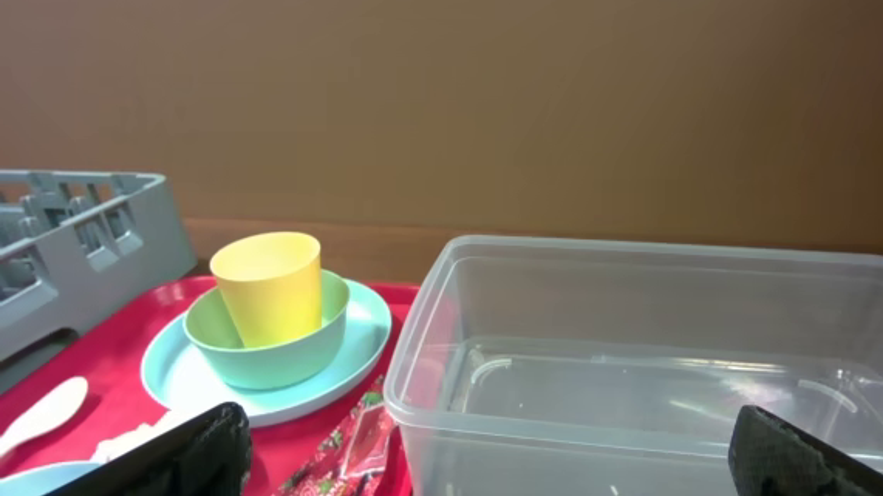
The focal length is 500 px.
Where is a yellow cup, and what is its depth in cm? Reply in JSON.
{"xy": [263, 283], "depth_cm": 33.2}
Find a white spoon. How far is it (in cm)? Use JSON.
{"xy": [59, 402], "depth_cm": 34.0}
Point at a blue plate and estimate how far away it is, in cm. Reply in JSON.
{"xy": [180, 379], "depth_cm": 36.6}
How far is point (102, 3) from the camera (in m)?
0.56
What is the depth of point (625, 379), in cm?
37.1
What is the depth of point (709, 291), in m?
0.36
